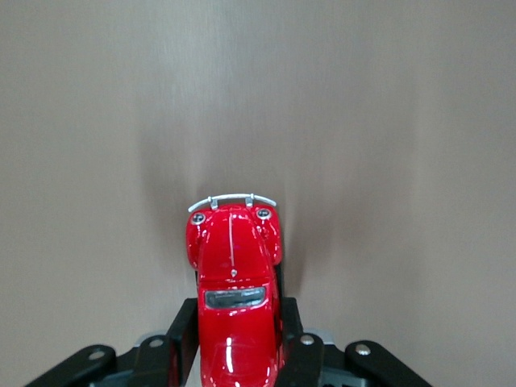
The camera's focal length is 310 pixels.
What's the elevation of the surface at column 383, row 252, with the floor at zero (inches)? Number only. 0.0
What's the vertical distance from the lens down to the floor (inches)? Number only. 6.4
